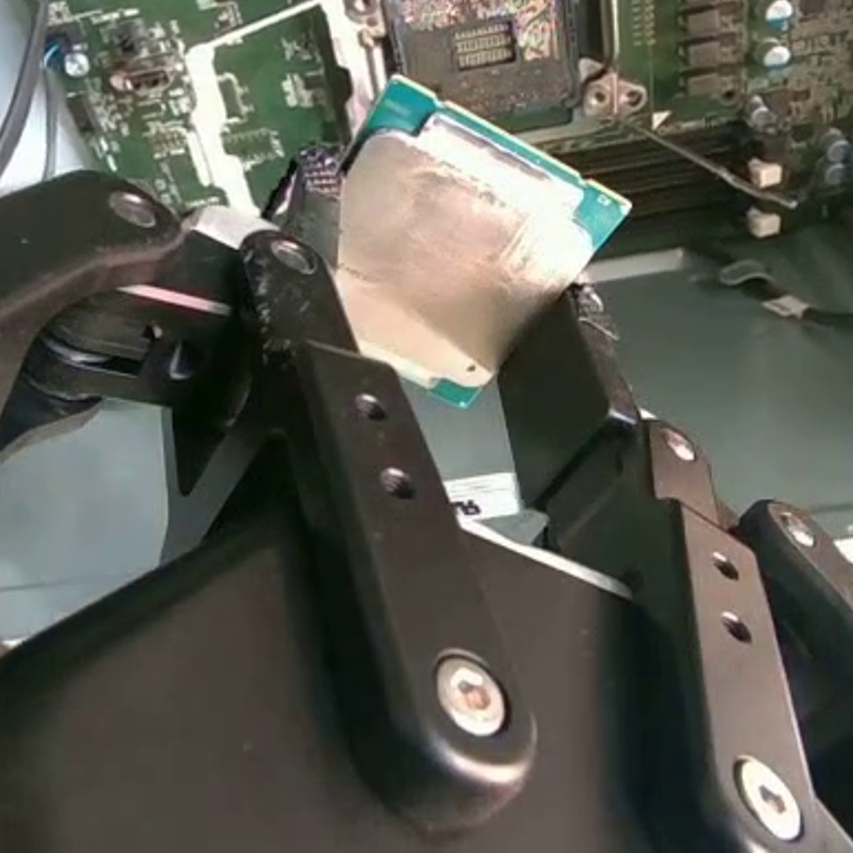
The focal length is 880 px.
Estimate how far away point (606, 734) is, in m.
0.07
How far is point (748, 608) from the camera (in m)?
0.09
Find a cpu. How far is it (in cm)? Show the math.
Pixel: (462, 270)
Opposite edges: (338, 189), (544, 304)
Size in pixels = √((544 - 338)² + (304 - 189)²) = 236 px
Physical size ≈ 4.0 cm
Depth = focal length · physical size / size in pixels = 880 · 4.0 / 236 = 14.9 cm
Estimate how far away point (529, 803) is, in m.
0.06
